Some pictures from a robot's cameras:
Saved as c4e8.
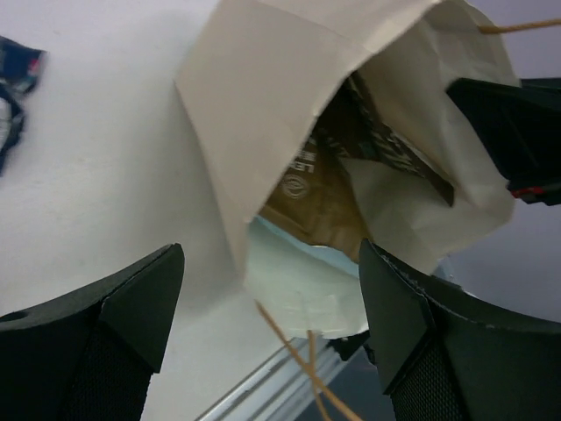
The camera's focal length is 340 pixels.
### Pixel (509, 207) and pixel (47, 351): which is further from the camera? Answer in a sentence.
Seen from the camera, of pixel (509, 207) and pixel (47, 351) the further one is pixel (509, 207).

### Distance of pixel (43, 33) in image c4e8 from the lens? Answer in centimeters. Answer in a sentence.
Pixel (43, 33) in image c4e8 is at a depth of 34.4 centimetres.

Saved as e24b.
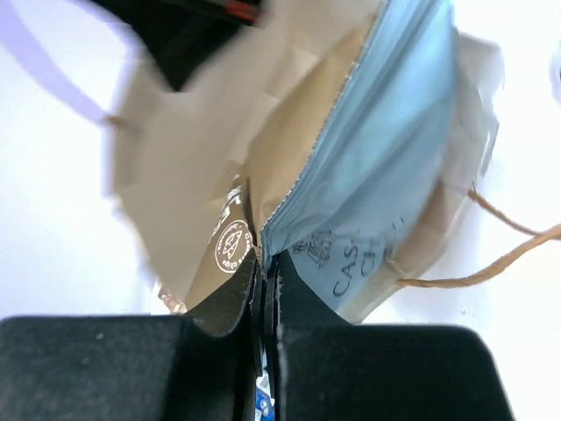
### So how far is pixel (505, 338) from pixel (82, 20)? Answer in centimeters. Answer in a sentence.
The actual distance between pixel (505, 338) and pixel (82, 20) is close to 89.4 centimetres.

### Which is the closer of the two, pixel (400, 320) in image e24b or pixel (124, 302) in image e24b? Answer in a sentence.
Comparing pixel (400, 320) in image e24b with pixel (124, 302) in image e24b, the nearer to the camera is pixel (400, 320) in image e24b.

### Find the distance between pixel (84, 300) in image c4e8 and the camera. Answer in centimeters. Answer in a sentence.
From the lens, pixel (84, 300) in image c4e8 is about 8.9 centimetres away.

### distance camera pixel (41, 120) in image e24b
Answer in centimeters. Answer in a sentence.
Pixel (41, 120) in image e24b is at a depth of 61.7 centimetres.

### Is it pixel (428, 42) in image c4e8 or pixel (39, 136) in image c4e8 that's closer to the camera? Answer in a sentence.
Comparing pixel (428, 42) in image c4e8 and pixel (39, 136) in image c4e8, the smaller distance from the camera belongs to pixel (428, 42) in image c4e8.

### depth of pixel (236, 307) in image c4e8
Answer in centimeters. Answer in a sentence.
The depth at pixel (236, 307) in image c4e8 is 42.9 centimetres.

